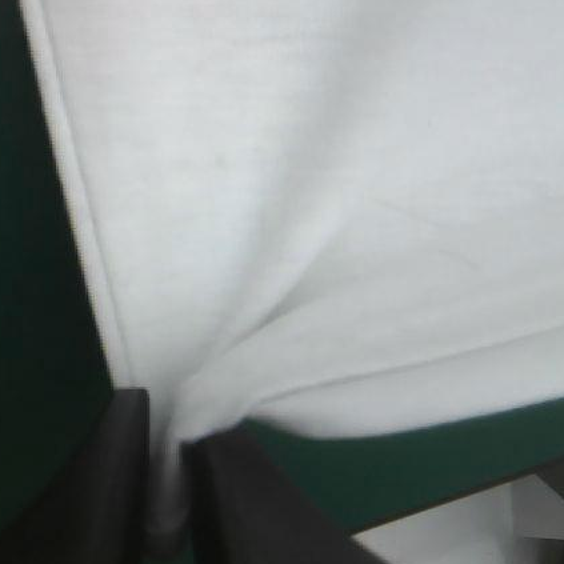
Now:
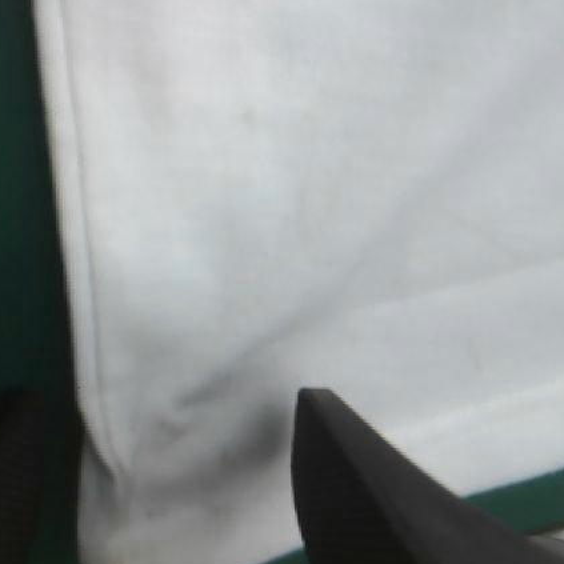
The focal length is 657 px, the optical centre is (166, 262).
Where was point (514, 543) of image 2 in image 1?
on the gripper
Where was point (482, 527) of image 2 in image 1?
on the gripper
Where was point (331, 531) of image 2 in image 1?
on the gripper
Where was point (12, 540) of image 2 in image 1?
on the gripper
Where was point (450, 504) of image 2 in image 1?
on the gripper
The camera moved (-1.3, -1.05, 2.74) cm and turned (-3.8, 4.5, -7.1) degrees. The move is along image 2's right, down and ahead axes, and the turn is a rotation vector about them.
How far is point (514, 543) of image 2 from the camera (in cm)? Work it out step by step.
In image 1: it moves with the camera, so can't triangulate
Depth ≈ 7.1 cm
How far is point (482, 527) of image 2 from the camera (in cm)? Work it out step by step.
In image 1: it moves with the camera, so can't triangulate
Depth ≈ 7.5 cm
